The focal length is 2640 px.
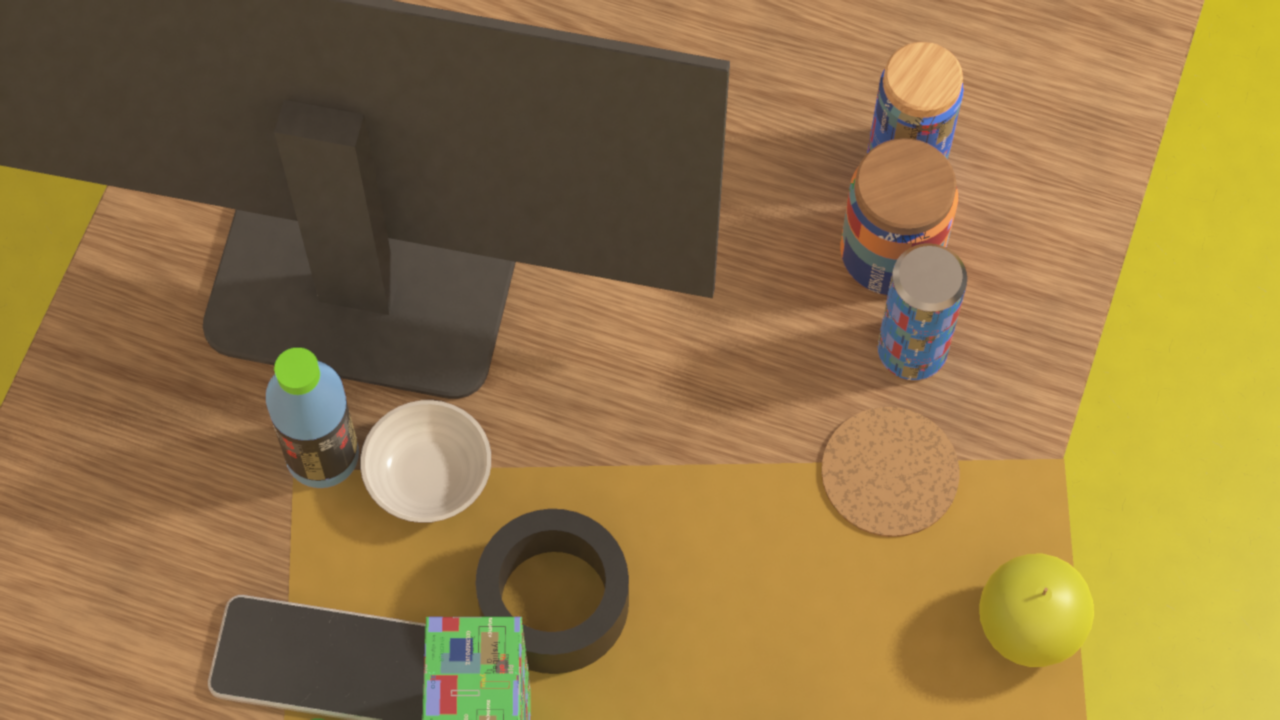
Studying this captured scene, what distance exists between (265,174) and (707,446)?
15.03 inches

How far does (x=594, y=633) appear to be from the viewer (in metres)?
1.852

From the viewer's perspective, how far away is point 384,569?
192.1 centimetres

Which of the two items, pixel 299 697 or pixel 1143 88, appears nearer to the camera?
pixel 299 697

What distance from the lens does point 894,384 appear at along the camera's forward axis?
6.498ft

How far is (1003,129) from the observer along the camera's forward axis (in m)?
2.066

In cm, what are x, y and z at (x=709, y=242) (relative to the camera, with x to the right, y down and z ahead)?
(4.8, -8.1, 182.7)

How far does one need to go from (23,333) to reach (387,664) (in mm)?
1073

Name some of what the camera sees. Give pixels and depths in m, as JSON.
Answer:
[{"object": "can", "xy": [921, 311], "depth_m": 1.865}, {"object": "jar", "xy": [918, 97], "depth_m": 1.919}]

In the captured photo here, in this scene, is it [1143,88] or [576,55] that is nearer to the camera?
[576,55]

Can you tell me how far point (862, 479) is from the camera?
194.6 cm

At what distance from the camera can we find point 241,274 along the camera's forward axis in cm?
200.4

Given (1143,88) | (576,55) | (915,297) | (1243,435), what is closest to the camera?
(576,55)

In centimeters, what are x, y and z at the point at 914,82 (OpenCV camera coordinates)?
(20.0, -20.2, 192.4)

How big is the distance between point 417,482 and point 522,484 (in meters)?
0.077

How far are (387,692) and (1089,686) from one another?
3.325ft

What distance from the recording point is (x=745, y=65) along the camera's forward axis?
2088mm

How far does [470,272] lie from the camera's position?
6.579ft
